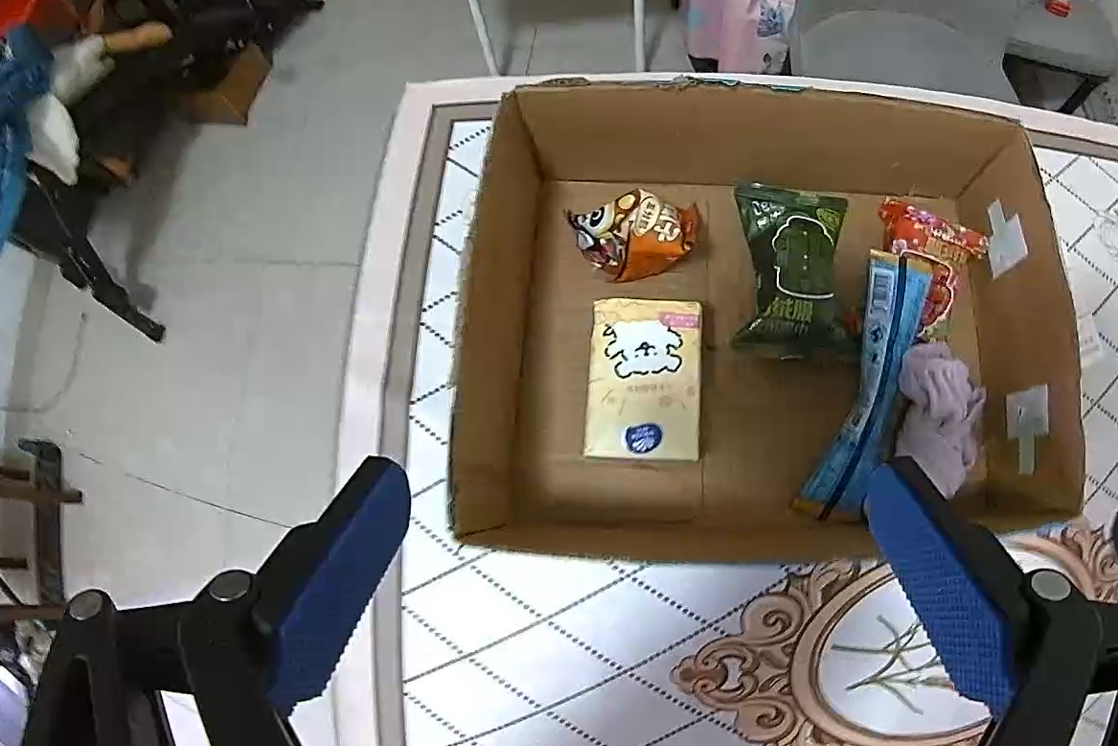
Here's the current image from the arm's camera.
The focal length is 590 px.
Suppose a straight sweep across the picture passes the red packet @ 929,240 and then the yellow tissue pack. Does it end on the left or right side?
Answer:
left
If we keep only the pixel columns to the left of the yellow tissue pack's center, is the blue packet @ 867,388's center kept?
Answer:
no
